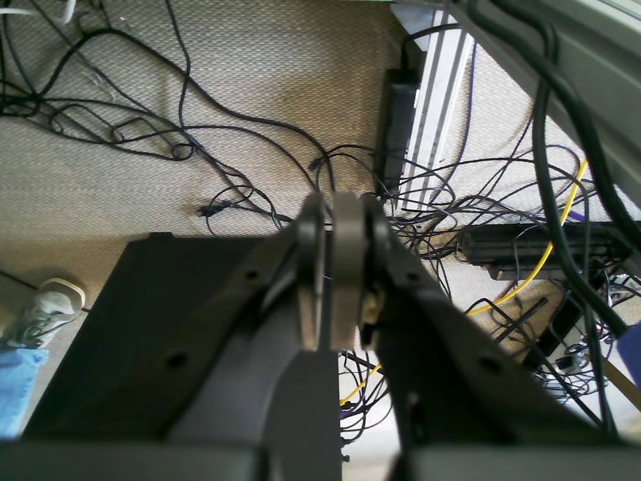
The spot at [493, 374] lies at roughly 0.059 metres from the camera.
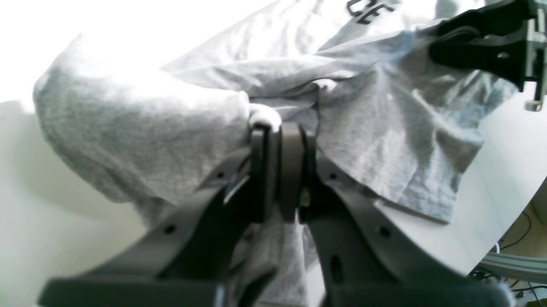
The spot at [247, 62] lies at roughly 0.213 metres from the camera.
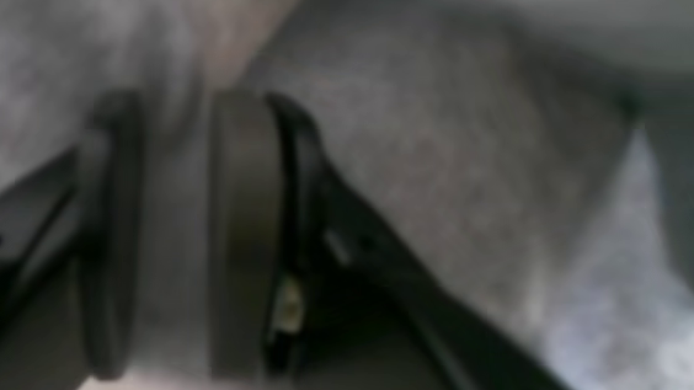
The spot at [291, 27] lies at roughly 0.129 metres from the camera.
